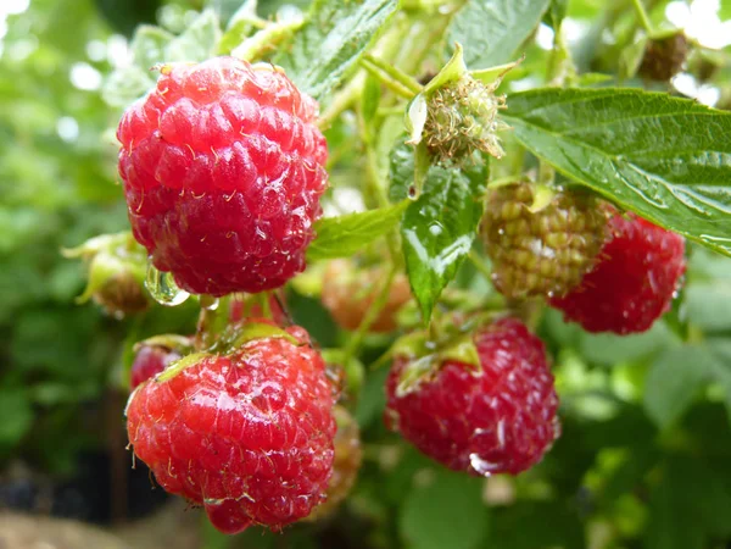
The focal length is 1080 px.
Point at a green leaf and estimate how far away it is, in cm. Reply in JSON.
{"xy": [441, 228], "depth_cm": 10.5}
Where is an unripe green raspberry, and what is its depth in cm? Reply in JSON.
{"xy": [541, 239], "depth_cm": 11.1}
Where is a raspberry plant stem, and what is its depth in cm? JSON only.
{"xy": [369, 316], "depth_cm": 13.3}
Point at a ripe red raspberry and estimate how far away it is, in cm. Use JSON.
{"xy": [224, 175], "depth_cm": 9.6}
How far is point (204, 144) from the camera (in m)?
0.10
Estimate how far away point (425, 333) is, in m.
0.13
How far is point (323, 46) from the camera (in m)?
0.11
